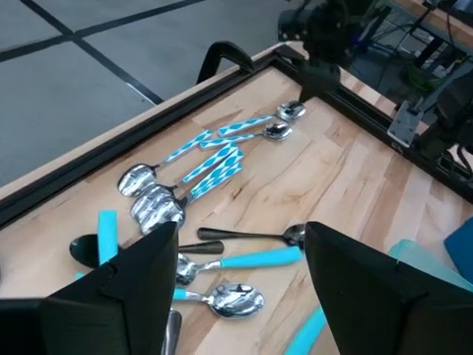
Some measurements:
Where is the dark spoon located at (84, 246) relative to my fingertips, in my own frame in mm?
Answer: left: 140 mm, down: 115 mm, forward: 180 mm
